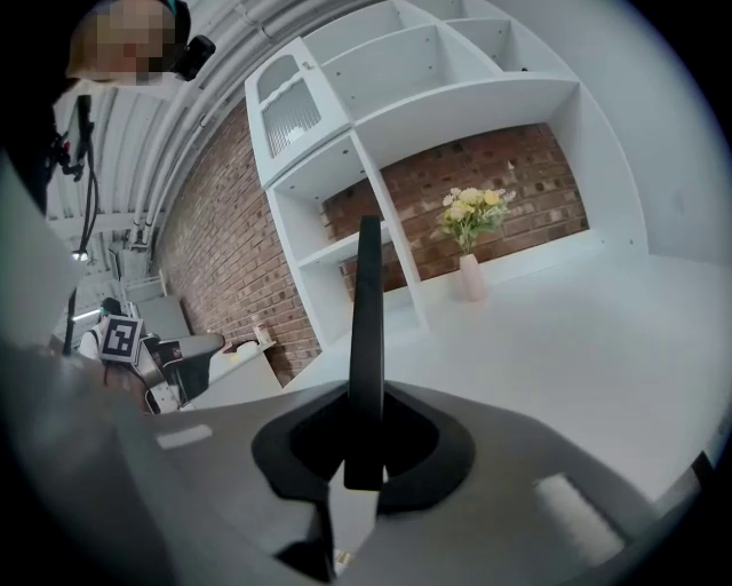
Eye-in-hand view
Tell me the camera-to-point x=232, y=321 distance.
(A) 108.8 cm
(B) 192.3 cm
(A)

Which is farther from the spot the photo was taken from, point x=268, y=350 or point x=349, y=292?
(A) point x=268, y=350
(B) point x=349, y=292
(A)

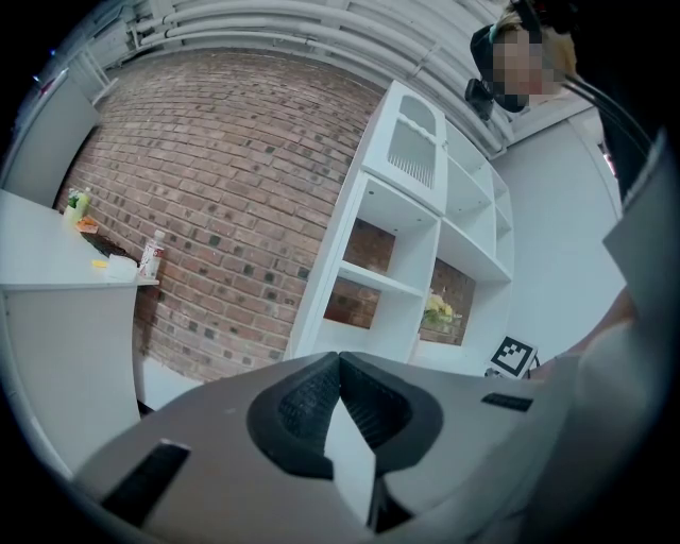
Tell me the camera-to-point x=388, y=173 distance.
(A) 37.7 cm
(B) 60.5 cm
(A)

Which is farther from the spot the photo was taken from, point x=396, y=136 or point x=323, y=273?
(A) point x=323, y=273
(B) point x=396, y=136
(B)

